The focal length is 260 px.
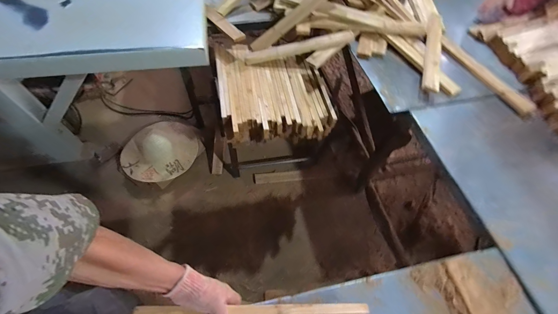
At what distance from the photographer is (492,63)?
117.4 centimetres

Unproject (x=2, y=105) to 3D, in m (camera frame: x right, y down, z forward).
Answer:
(-1.172, -0.218, 1.083)

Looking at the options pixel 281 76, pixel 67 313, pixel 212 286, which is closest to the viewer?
pixel 212 286

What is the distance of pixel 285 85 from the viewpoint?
1104 mm

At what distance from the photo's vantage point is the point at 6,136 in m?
1.185

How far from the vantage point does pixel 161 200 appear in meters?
1.422

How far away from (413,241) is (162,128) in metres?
1.532

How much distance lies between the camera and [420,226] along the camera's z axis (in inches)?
54.72

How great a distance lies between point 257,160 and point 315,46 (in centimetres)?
73.4

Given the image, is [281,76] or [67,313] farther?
[281,76]

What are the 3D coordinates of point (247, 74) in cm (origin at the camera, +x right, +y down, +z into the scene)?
(-13.9, -35.8, 111.2)

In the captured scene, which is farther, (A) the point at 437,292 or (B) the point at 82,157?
(B) the point at 82,157

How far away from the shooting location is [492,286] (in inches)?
25.72

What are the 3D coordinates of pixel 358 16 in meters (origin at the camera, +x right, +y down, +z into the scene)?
(0.354, -0.624, 1.135)

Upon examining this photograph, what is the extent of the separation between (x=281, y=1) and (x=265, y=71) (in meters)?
0.355

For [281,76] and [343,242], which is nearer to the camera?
[281,76]

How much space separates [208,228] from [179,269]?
0.938 meters

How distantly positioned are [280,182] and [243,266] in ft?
1.638

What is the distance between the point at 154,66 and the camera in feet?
2.320

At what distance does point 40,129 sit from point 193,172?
0.725 metres

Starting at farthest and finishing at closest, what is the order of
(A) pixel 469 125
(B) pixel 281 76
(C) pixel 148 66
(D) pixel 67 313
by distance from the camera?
(B) pixel 281 76 → (A) pixel 469 125 → (C) pixel 148 66 → (D) pixel 67 313

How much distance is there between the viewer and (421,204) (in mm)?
1429

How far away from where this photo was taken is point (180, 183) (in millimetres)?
1468
